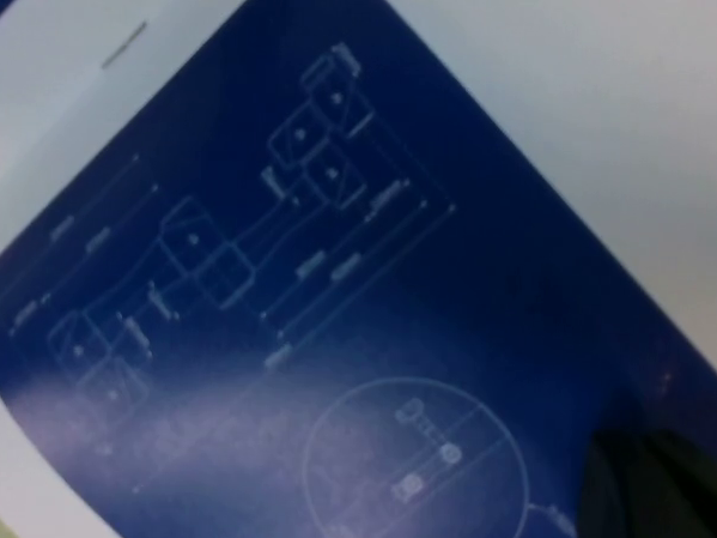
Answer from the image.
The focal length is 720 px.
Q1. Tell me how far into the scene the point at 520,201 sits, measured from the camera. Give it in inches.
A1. 4.9 in from the camera.

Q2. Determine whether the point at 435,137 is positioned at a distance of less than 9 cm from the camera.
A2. nope

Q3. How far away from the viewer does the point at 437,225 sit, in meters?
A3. Around 0.126 m.

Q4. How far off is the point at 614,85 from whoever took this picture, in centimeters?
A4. Maybe 12.0 cm.

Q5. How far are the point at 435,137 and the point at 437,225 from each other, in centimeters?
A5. I'd say 1.5 cm.

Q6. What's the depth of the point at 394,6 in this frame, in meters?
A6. Approximately 0.129 m.

